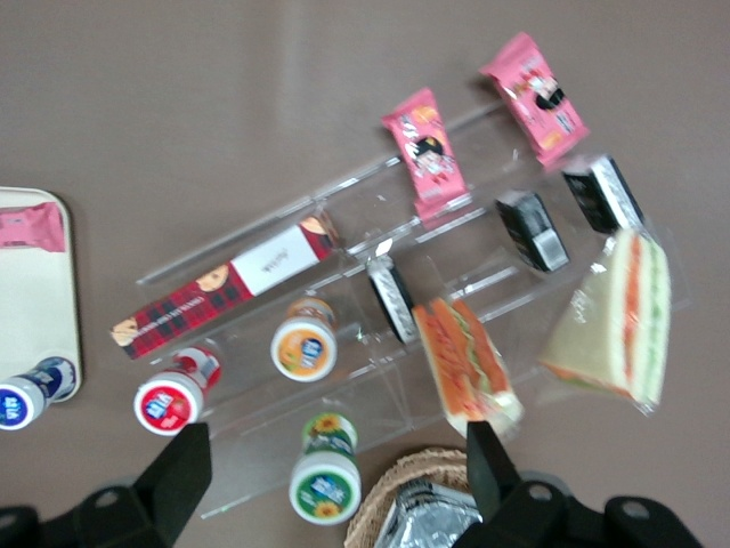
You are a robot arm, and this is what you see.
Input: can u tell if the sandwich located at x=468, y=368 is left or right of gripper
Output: right
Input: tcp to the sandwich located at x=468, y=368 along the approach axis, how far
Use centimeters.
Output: 16.8 cm
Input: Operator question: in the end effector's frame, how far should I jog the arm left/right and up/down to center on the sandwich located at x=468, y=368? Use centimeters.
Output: 8.2 cm to the right; 3.8 cm down
